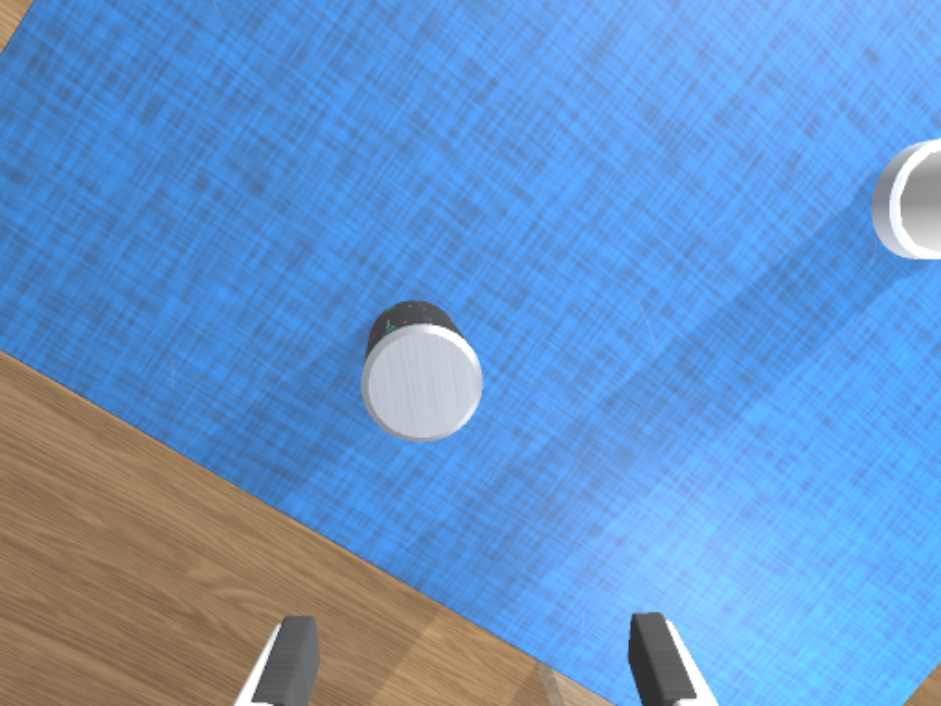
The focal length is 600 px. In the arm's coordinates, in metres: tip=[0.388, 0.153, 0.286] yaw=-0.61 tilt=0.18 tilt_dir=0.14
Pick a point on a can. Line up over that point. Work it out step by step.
Can: at (419, 374)
Spot straight below the gripper: (423, 395)
Offset right in the image ≈ -0.001 m
Offset up in the image ≈ 0.012 m
Image right, in the arm's axes = (cos(yaw), sin(yaw)) = (cos(-0.61), sin(-0.61)) = (0.820, -0.573)
Image up, in the arm's axes = (-sin(yaw), cos(yaw)) = (0.573, 0.820)
Move = offset right * image right + offset up * image up = -0.001 * (0.820, -0.573) + 0.012 * (0.573, 0.820) = (0.006, 0.010) m
Target = tip + move = (0.388, 0.153) + (0.006, 0.010) = (0.394, 0.163) m
Length of the move = sqrt(0.006^2 + 0.010^2) = 0.012 m
Lined up to begin with (within 0.02 m)? 0.012 < 0.02, so yes
